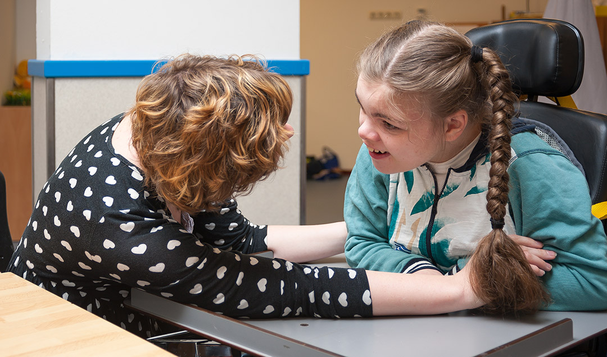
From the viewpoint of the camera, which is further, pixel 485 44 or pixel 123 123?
pixel 485 44

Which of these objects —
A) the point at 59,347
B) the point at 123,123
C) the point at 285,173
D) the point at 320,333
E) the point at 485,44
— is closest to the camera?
the point at 59,347

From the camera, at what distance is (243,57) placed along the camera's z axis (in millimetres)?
1040

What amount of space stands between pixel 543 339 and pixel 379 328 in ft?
0.73

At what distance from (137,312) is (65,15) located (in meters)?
1.39

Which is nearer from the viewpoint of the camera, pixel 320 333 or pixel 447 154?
pixel 320 333

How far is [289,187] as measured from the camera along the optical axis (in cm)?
249

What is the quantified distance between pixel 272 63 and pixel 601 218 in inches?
60.2

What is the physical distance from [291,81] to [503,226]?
1581mm

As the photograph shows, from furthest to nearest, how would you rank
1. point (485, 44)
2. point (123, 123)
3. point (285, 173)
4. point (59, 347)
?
point (285, 173)
point (485, 44)
point (123, 123)
point (59, 347)

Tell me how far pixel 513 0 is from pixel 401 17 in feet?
3.57

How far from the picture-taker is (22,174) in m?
3.46

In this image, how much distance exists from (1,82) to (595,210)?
381cm

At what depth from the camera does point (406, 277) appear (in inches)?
37.9

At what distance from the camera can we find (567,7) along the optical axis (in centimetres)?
328

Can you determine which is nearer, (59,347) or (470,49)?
(59,347)

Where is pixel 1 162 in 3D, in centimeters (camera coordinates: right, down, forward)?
(-167, -9, 340)

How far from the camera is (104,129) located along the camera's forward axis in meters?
1.06

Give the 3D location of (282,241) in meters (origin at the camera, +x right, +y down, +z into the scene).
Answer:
(-0.04, 0.14, 1.33)

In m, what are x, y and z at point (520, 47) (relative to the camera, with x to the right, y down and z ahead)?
(0.45, -0.27, 1.27)

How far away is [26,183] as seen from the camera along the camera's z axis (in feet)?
11.3

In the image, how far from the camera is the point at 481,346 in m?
0.80

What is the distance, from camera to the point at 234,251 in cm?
102
